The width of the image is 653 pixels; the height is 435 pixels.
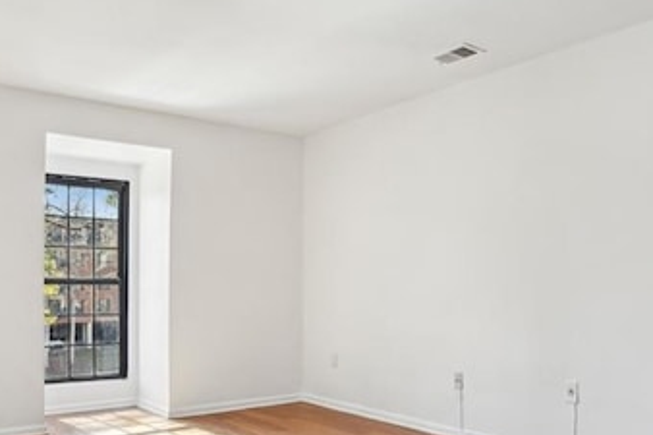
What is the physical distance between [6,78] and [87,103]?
605mm

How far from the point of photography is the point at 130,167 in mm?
5969

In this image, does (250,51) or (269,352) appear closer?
(250,51)

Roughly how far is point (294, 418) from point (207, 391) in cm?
81

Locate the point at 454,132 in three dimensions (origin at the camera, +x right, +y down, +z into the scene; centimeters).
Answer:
(89, -58, 452)

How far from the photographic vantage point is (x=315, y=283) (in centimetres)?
581

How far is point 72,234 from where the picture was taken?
5729 millimetres

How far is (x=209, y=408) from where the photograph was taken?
5.32m

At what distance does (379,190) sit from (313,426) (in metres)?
1.89

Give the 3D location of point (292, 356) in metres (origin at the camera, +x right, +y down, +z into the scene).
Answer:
(-0.30, 1.27, 5.84)

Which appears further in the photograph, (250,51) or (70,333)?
(70,333)

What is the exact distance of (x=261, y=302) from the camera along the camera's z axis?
570cm

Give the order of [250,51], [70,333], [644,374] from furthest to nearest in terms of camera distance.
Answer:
1. [70,333]
2. [250,51]
3. [644,374]

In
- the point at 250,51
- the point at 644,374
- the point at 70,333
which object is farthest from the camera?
the point at 70,333

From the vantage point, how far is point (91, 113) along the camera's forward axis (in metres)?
5.04

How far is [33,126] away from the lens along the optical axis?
4777 mm

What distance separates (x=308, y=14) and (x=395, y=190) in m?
1.90

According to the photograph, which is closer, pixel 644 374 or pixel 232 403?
pixel 644 374

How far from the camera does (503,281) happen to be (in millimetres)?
4050

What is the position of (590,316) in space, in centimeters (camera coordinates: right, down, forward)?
(148, 55, 351)

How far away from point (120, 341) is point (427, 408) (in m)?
2.88

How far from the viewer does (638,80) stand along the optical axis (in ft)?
11.2

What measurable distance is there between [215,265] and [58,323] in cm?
143
